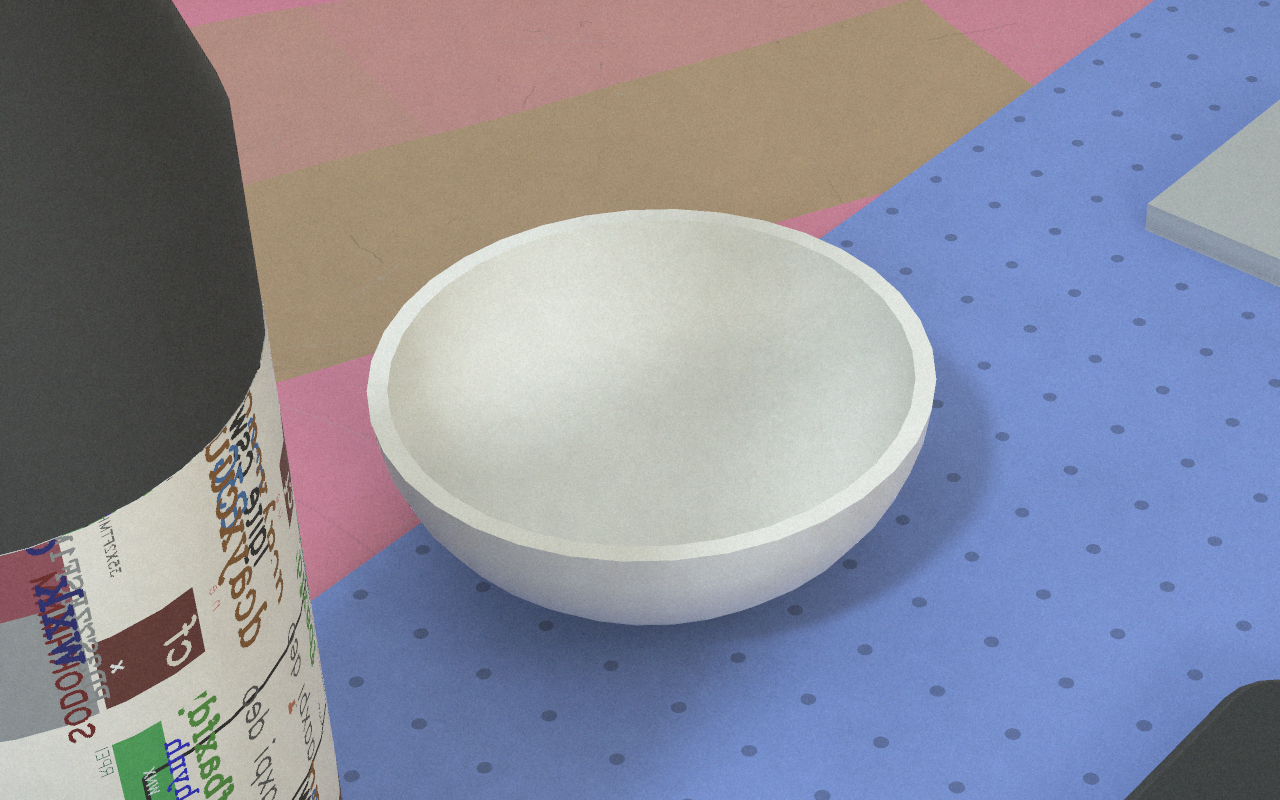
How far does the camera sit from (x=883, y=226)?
45.3 cm

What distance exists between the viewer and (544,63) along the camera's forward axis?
1.646ft

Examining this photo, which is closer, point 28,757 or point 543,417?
point 28,757

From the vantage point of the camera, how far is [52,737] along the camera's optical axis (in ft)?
0.766

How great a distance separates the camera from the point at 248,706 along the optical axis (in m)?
0.249

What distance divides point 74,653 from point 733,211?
0.810 feet

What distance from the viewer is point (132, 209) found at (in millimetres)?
212

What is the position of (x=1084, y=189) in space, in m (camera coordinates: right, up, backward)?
(0.080, 0.038, -0.460)

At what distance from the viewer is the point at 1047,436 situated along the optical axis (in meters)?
0.406

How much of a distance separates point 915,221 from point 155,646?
24.5 centimetres

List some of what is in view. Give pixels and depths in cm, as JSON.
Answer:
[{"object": "bowl", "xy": [652, 411], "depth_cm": 40.7}]

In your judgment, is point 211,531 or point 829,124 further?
point 829,124

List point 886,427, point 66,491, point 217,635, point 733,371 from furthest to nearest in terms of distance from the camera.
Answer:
point 733,371 → point 886,427 → point 217,635 → point 66,491

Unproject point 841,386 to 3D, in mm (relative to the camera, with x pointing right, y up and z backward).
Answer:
(31, 2, -395)

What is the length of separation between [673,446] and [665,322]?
22 millimetres

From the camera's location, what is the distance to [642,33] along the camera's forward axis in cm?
50.9

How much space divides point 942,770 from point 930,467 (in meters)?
0.065

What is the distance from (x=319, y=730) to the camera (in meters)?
0.269
